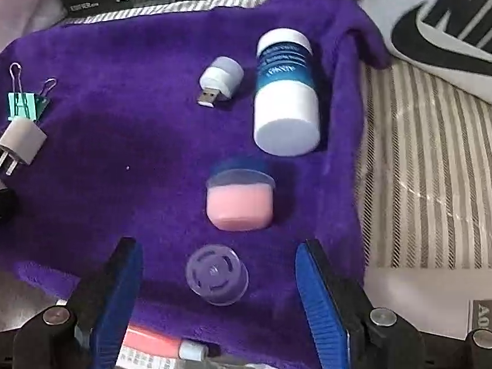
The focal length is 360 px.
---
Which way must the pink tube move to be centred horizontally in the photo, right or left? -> Right.
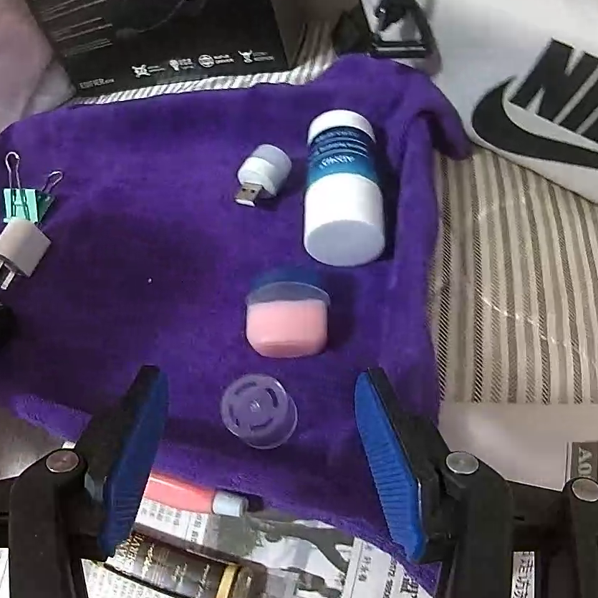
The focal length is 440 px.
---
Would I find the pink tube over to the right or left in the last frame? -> Left.
